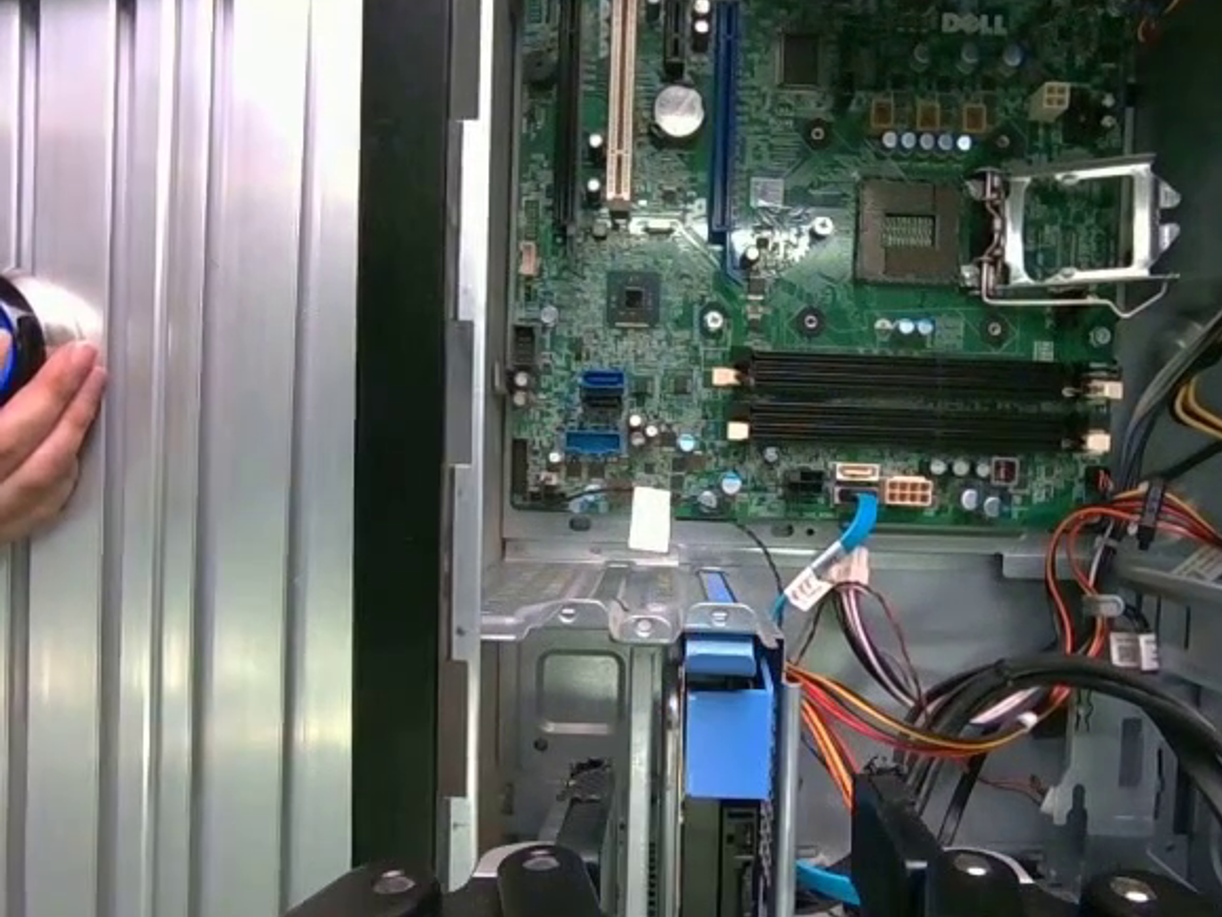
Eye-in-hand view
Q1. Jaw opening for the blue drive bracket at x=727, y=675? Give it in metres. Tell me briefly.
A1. The blue drive bracket at x=727, y=675 measures 0.021m across.

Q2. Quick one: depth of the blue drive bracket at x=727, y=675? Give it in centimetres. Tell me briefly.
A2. The blue drive bracket at x=727, y=675 has a depth from the camera of 19.9cm.

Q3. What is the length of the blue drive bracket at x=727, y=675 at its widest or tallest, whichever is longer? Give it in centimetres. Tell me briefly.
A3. The true length of the blue drive bracket at x=727, y=675, not its pixel size, is 4.0cm.

